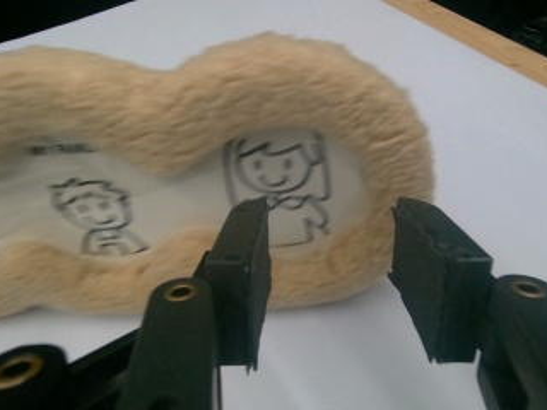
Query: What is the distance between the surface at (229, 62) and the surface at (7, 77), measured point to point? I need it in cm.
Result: 7 centimeters
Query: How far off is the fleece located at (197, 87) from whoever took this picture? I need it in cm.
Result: 13 centimeters
